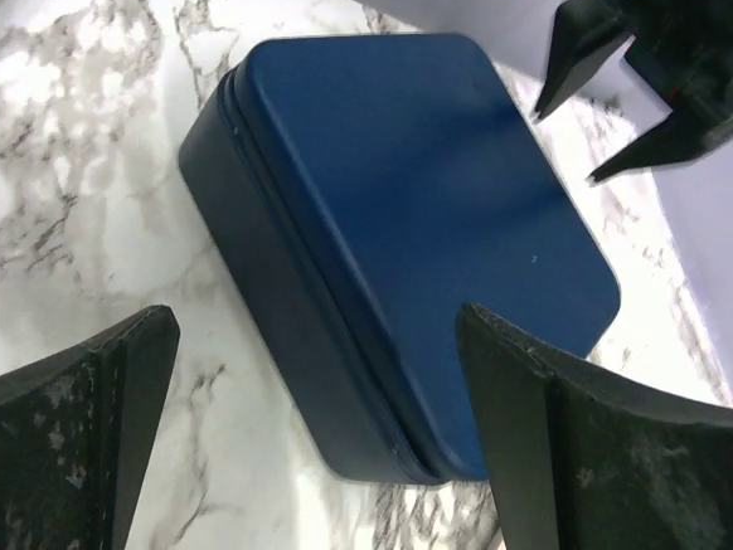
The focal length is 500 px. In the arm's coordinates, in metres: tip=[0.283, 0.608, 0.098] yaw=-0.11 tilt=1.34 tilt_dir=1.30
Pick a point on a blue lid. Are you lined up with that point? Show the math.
Blue lid: pixel (428, 204)
Where the gripper would land, going straight down: (218, 361)
Offset right in the image ≈ 0.060 m
Offset up in the image ≈ 0.061 m
Image right, in the arm's axes = (cos(yaw), sin(yaw)) = (cos(-0.11), sin(-0.11)) = (0.994, -0.110)
Image up, in the arm's axes = (-sin(yaw), cos(yaw)) = (0.110, 0.994)
Move = offset right × image right + offset up × image up = 0.060 × (0.994, -0.110) + 0.061 × (0.110, 0.994) = (0.066, 0.054) m
Target = tip + move = (0.283, 0.608) + (0.066, 0.054) = (0.349, 0.662) m
Length of the move = √(0.066² + 0.054²) = 0.085 m
Lined up (within 0.02 m)? 0.085 ≥ 0.02, so no
